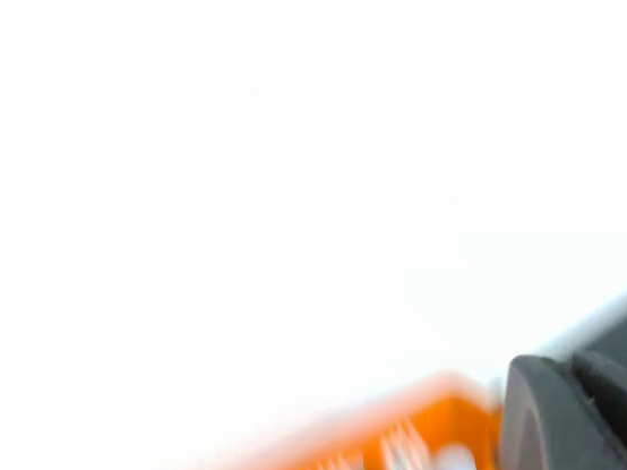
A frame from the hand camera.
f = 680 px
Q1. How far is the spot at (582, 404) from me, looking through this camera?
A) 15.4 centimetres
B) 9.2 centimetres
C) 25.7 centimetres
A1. B

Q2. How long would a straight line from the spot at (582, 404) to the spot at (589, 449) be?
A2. 1.1 centimetres

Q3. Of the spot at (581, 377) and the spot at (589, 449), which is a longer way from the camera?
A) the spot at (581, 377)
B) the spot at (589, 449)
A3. A

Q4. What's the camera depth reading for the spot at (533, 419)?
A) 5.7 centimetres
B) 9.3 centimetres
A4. B

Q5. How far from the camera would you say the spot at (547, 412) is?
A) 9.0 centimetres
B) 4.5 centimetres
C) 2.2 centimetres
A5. A

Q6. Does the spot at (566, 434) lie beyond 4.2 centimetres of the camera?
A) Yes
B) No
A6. A

